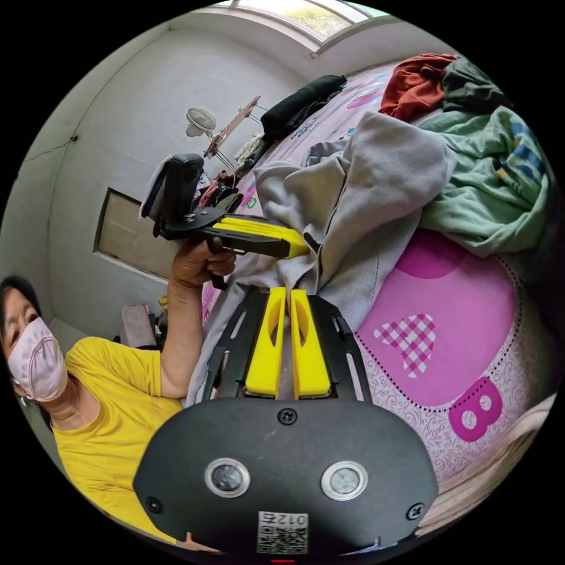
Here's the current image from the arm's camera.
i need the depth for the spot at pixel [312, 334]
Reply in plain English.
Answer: From the lens, the spot at pixel [312, 334] is about 3.2 in away.
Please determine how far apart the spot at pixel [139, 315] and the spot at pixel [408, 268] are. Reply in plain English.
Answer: The distance separating the spot at pixel [139, 315] and the spot at pixel [408, 268] is roughly 95.8 in.
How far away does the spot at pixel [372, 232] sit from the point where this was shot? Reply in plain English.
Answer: The distance from the camera to the spot at pixel [372, 232] is 4.2 in.
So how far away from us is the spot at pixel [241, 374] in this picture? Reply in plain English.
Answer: The camera is separated from the spot at pixel [241, 374] by 2.4 in.
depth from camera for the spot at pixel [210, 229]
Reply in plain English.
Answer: The estimated depth of the spot at pixel [210, 229] from the camera is 6.1 in.
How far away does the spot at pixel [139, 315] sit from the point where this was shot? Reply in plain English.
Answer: The z-distance from the camera to the spot at pixel [139, 315] is 62.3 in.
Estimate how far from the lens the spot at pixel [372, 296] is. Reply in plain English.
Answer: Measured from the camera, the spot at pixel [372, 296] is 4.3 in away.
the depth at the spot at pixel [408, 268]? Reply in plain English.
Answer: The camera sees the spot at pixel [408, 268] at a depth of 4.0 in.
